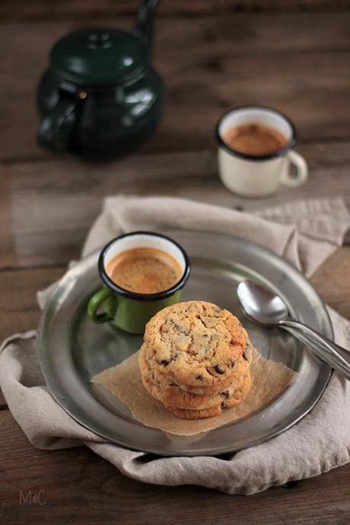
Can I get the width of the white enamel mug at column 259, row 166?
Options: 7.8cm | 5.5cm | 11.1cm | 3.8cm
7.8cm
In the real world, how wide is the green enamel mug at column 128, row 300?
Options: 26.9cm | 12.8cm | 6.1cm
6.1cm
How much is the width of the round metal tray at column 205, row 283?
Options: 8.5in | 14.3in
8.5in
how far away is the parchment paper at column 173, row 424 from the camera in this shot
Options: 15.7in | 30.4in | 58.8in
30.4in
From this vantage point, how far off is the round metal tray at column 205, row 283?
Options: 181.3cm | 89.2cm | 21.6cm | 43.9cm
89.2cm
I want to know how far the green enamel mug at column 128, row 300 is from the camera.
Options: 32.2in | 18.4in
32.2in
